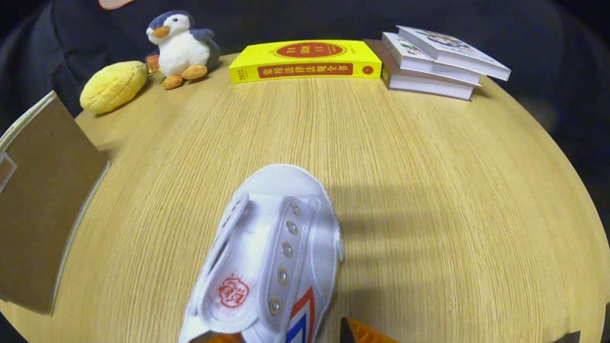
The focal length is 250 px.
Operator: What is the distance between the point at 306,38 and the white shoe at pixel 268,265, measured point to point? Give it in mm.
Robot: 713 millimetres
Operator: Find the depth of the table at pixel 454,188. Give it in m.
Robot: 0.237 metres
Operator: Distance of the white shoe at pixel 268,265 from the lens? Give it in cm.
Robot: 11.8 centimetres
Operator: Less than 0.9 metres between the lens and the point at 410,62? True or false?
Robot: true
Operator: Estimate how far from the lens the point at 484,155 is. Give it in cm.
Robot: 27.5 centimetres
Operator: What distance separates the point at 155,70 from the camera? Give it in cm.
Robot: 47.4 centimetres
